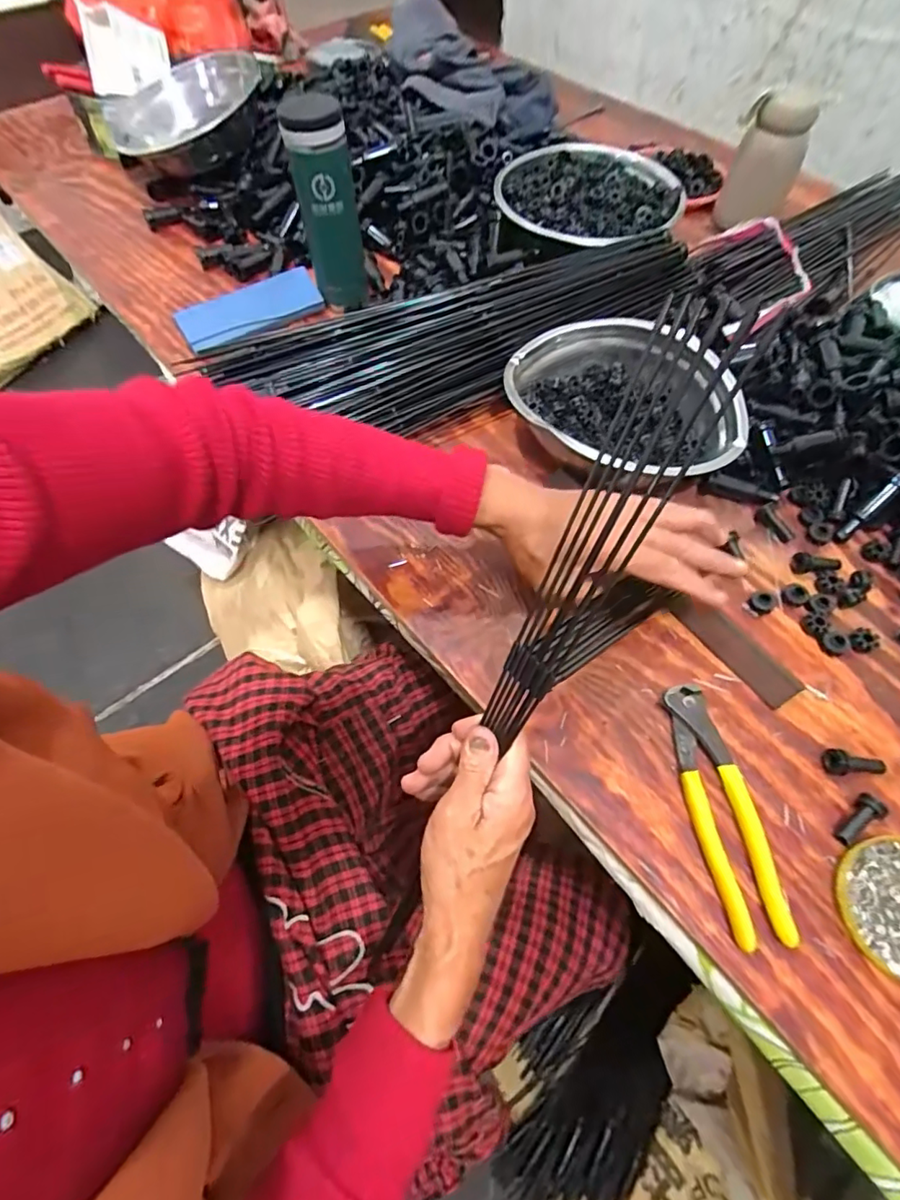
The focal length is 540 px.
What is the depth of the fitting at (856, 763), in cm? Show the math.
Edge pixels: (819, 762), (884, 762)
Physical size across the line of sight ≈ 4.5 cm
Size in the image = 884 − 819 = 65 px
Depth = focal length × physical size ÷ size in the image = 540 × 4.5 ÷ 65 = 37.4 cm
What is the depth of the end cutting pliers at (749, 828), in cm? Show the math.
Edge pixels: (670, 688), (756, 950)
Physical size across the line of sight ≈ 18.6 cm
Size in the image = √((756 − 670)² + (950 − 688)²) = 276 px
Depth = focal length × physical size ÷ size in the image = 540 × 18.6 ÷ 276 = 36.4 cm
